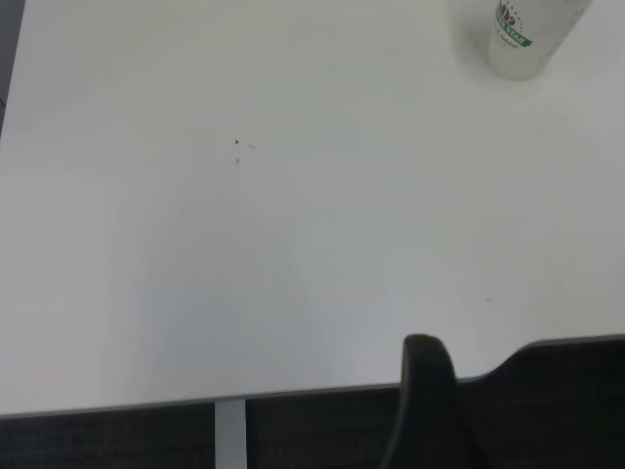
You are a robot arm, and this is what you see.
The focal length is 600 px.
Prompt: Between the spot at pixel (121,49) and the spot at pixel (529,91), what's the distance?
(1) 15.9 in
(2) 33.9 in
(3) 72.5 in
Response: (1) 15.9 in

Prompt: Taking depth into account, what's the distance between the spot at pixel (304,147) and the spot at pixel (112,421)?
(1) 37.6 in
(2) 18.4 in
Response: (1) 37.6 in

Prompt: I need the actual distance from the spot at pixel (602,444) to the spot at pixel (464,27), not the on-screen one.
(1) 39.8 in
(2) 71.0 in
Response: (1) 39.8 in

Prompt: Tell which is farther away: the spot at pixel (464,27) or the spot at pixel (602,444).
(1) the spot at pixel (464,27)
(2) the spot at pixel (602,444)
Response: (2) the spot at pixel (602,444)

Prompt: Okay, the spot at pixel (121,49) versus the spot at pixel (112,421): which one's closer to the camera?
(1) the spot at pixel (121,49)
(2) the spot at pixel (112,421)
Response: (1) the spot at pixel (121,49)

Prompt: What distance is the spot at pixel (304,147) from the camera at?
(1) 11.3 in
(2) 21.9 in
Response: (2) 21.9 in

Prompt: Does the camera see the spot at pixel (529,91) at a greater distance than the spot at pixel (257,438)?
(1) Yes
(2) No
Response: (2) No

